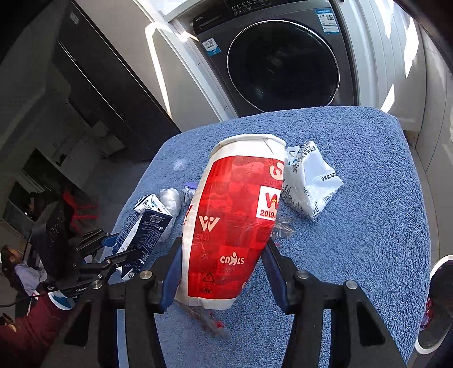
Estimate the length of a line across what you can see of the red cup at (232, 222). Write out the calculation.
True size: about 5.6 cm
Edge pixels: (189, 206), (269, 237)
Size in pixels = sqrt((269 - 189)^2 + (237 - 206)^2) = 86 px
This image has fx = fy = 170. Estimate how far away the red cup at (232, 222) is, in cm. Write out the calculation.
Distance from the camera = focal length * true size / size in pixels = 170 * 5.6 / 86 = 11.1 cm
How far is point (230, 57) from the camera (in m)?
0.56
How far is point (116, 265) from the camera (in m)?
0.19
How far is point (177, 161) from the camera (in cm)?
38.9
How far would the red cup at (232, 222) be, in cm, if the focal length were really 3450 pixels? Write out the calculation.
Distance from the camera = focal length * true size / size in pixels = 3450 * 5.6 / 86 = 224.7 cm
